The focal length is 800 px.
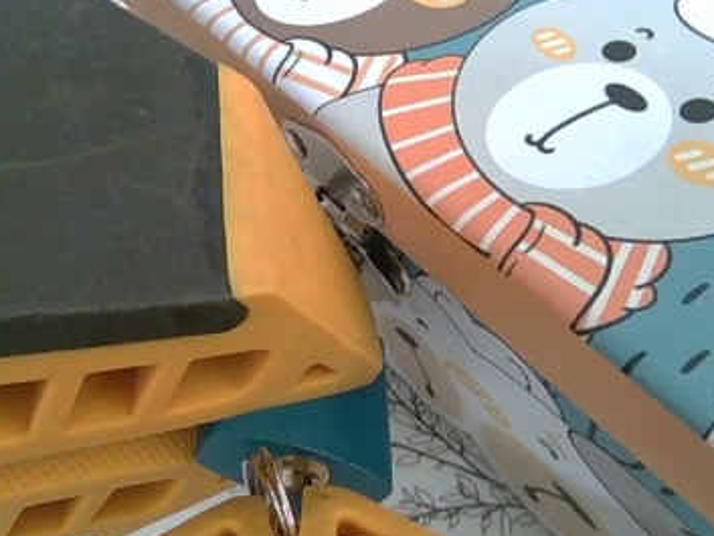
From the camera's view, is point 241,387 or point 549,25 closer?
point 241,387

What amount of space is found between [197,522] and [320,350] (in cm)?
2.2

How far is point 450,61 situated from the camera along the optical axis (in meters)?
0.11

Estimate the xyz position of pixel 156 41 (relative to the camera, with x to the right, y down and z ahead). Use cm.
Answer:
(-2.3, -2.6, 8.9)

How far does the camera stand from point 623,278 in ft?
0.29

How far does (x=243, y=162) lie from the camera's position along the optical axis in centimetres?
8.4

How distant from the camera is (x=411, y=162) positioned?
0.10 meters

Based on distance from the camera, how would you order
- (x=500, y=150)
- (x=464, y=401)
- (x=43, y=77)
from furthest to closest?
(x=464, y=401) > (x=500, y=150) > (x=43, y=77)

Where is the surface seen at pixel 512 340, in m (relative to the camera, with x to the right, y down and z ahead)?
(0.019, 0.009, 0.098)

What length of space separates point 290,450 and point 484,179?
0.04 metres

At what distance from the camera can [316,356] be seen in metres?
0.09

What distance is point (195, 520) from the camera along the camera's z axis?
8.4 centimetres

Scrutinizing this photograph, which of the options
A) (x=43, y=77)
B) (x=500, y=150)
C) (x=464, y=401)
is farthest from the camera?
(x=464, y=401)

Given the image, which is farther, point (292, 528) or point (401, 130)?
point (401, 130)

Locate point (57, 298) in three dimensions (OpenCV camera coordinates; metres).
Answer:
(-0.023, 0.002, 0.060)

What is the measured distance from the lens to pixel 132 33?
8.8 centimetres

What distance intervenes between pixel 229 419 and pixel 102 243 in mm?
34

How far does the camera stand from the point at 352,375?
9.6 centimetres

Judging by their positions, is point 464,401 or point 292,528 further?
point 464,401

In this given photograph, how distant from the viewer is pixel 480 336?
110 millimetres

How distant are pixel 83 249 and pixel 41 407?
0.054 feet

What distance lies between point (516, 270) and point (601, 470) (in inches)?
1.28

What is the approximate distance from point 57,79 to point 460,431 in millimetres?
104
